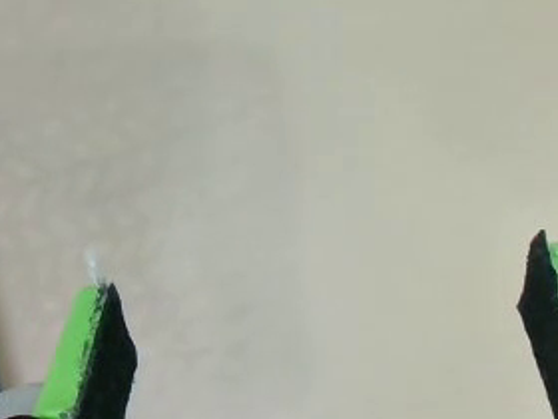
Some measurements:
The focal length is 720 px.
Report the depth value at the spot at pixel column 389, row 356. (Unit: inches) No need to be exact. 14 inches
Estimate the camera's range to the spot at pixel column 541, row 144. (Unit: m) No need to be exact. 0.31 metres
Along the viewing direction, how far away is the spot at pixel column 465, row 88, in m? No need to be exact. 0.30 metres
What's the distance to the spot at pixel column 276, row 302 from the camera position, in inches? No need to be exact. 13 inches
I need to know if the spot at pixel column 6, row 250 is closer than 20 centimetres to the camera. No
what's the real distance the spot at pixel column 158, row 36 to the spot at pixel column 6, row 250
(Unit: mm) 129 millimetres
